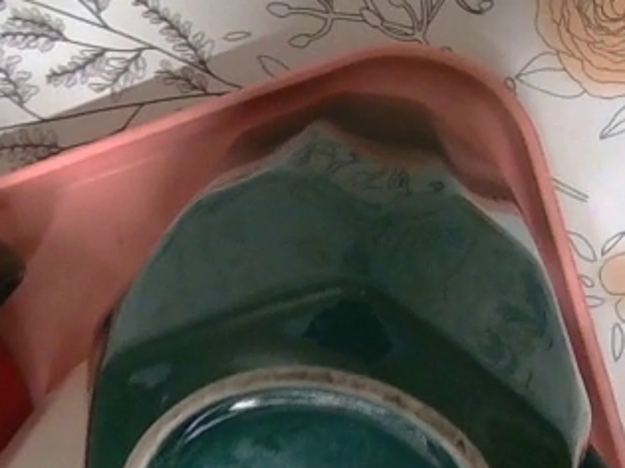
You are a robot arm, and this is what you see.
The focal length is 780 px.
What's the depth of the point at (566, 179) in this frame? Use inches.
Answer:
7.5 in
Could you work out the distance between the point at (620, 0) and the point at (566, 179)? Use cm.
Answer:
4.3 cm
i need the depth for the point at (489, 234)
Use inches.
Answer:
4.3 in
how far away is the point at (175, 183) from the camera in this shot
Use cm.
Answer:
19.6 cm
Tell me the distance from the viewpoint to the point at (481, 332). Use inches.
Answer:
3.6 in
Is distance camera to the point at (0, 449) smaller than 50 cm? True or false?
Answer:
True
